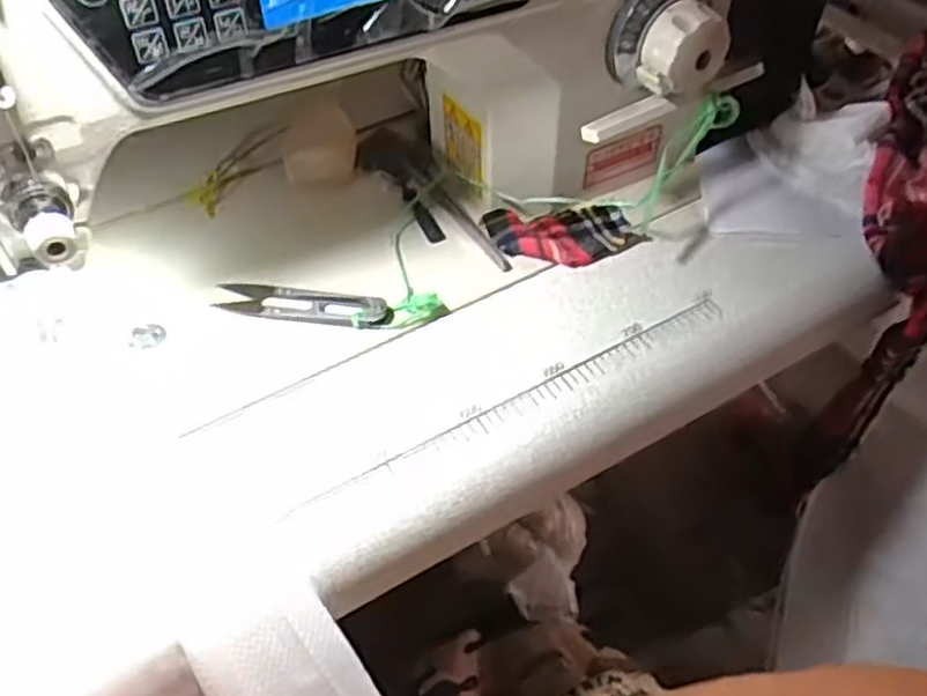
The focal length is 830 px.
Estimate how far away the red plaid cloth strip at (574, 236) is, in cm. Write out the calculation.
Edges: (492, 241), (649, 237)
Physical size ~ 9.2 cm
Size in the image = sqrt((649 - 492)**2 + (241 - 237)**2) = 157 px
Depth = focal length * physical size / size in the image = 830 * 9.2 / 157 = 48.6 cm
